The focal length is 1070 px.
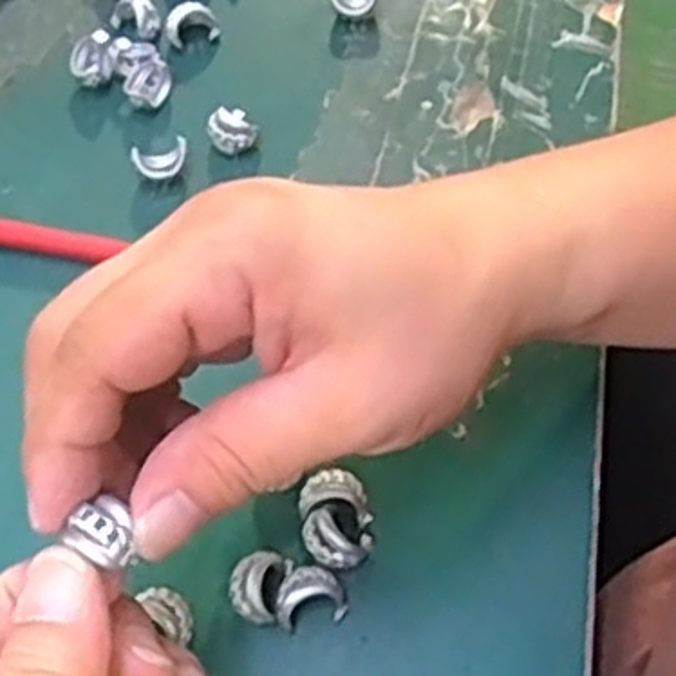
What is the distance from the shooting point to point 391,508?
0.306 meters

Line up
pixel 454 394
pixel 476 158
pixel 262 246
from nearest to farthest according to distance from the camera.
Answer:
pixel 262 246 < pixel 454 394 < pixel 476 158

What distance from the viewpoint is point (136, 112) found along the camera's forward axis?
0.364m

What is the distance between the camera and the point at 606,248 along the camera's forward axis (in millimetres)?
245

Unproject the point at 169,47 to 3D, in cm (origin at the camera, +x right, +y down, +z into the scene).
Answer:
(-6.0, -10.3, 37.4)

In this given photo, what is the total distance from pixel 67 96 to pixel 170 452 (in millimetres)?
191

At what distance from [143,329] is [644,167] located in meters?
0.129

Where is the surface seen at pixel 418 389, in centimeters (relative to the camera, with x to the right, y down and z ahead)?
(1.7, 1.1, 22.6)

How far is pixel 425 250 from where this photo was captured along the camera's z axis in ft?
0.739

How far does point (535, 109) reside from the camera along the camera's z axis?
0.361 m

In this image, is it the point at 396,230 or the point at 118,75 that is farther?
the point at 118,75

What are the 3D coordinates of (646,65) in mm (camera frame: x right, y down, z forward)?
(366, -322, 1247)

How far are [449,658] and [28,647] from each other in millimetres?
120

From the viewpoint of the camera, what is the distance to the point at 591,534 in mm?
301

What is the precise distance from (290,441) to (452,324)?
42 millimetres

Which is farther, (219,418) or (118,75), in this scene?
(118,75)

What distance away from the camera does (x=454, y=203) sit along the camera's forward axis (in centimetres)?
23.7

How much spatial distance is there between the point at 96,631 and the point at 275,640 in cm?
8.9

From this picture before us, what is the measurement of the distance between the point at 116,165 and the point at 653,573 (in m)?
0.229

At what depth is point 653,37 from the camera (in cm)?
126.5

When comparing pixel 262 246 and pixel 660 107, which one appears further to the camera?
pixel 660 107

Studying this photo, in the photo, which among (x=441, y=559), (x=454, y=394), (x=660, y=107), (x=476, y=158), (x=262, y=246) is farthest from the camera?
(x=660, y=107)

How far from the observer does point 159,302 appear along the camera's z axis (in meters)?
0.212
